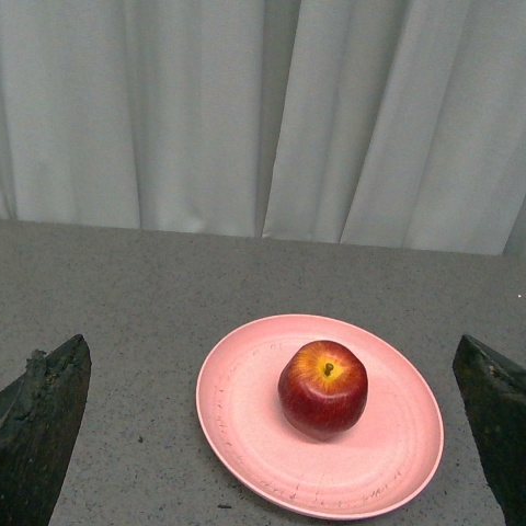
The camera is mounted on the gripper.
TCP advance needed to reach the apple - 18.8 centimetres.
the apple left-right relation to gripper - Right.
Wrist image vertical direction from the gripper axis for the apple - Down.
